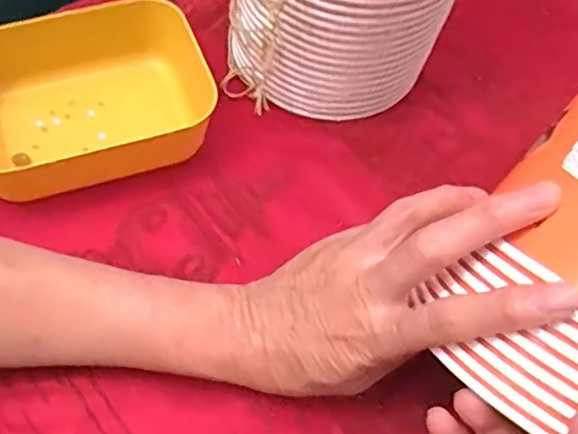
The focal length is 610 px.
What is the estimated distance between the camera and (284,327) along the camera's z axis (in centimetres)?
36.0

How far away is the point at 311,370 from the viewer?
354 mm

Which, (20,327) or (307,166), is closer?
(20,327)

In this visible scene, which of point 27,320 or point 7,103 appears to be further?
point 7,103

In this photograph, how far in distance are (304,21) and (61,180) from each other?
0.692 feet

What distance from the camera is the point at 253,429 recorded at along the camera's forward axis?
390mm

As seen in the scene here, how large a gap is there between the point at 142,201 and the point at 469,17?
14.19 inches

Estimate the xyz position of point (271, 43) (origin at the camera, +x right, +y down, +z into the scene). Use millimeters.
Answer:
(-16, -132, 481)

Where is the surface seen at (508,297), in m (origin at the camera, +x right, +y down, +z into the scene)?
(0.097, 0.038, 0.302)

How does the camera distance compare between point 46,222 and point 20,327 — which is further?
point 46,222

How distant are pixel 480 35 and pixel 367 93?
0.501 feet

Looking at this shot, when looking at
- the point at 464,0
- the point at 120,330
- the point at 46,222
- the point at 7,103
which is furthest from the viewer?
the point at 464,0

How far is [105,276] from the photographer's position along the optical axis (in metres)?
0.369

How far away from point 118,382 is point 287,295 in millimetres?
128

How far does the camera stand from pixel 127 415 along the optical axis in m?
0.375

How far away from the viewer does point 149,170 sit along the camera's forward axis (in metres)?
0.471

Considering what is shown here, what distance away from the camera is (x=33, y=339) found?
0.342 m

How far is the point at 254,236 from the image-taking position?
1.527 feet

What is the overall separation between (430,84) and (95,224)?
12.44 inches

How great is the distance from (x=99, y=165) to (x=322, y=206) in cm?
17.8

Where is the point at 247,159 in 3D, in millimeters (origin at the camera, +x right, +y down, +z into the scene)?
(-37, -47, 508)

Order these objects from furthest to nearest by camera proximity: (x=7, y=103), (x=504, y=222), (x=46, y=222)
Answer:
1. (x=7, y=103)
2. (x=46, y=222)
3. (x=504, y=222)

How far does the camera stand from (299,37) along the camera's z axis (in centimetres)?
47.0
